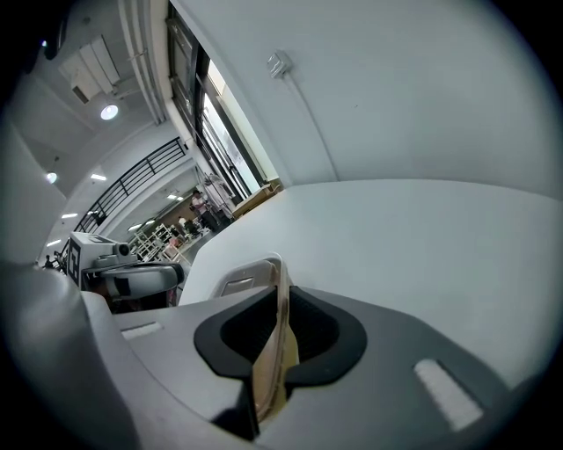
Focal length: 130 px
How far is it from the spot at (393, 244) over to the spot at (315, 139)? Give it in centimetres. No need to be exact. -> About 48 cm.
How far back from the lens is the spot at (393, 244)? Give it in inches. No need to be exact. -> About 6 in.
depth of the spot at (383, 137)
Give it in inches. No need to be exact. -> About 11 in.
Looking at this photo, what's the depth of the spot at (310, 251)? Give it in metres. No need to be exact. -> About 0.25 m.
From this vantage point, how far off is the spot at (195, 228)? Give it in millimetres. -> About 4310 mm.
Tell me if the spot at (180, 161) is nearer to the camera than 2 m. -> No.
